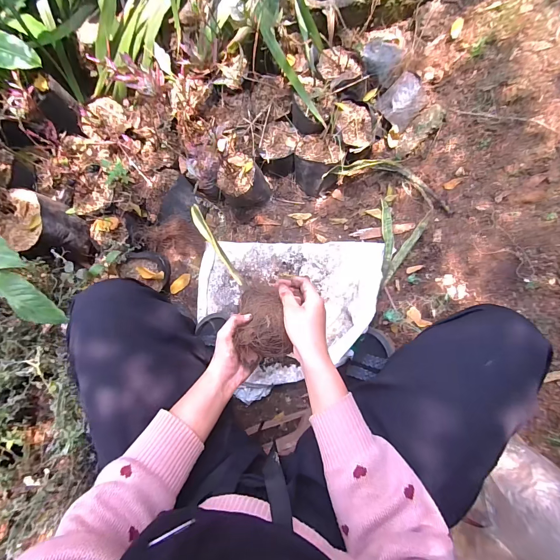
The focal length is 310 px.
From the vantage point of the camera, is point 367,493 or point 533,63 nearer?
point 367,493

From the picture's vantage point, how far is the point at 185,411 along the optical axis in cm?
40.1

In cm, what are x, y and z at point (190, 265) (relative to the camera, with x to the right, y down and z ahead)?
(-24.7, -4.0, 86.9)

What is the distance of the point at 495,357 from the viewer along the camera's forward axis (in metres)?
0.359

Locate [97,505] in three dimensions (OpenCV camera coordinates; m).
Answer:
(-0.181, 0.224, 0.312)

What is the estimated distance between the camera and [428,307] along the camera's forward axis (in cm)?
74.5

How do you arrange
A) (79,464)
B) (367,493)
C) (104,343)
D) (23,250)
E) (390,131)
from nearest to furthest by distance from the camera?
(367,493) → (104,343) → (79,464) → (23,250) → (390,131)

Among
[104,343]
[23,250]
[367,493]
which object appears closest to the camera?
[367,493]

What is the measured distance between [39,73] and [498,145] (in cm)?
112.0

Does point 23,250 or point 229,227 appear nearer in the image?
point 23,250

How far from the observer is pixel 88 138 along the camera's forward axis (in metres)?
0.818

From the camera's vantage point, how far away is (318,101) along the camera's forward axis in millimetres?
742

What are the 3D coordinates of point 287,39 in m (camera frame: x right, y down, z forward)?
(0.018, -0.572, 0.747)

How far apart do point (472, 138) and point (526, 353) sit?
599 millimetres

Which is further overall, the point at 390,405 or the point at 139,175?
the point at 139,175

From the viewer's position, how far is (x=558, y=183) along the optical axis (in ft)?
2.178

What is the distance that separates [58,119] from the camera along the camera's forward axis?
2.676ft

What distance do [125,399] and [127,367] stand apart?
0.130 feet

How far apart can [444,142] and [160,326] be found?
771 millimetres

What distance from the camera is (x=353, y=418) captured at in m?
0.373

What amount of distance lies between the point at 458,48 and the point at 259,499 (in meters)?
0.993

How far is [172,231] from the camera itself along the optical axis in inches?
31.78

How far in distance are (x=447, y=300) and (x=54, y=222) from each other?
91.3 centimetres
